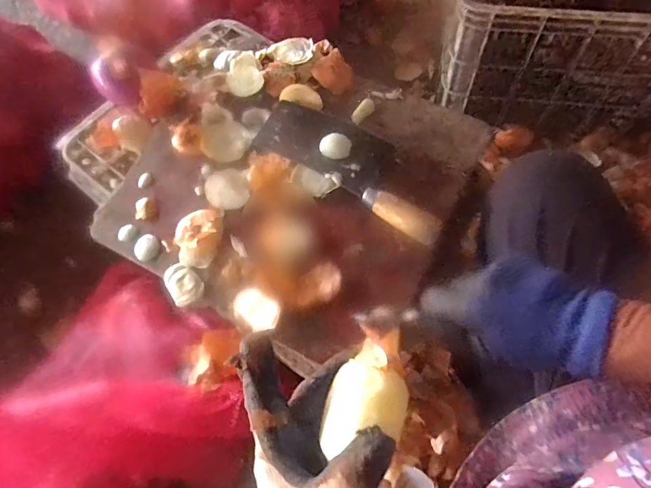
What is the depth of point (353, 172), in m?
0.51
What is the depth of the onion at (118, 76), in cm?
56.0
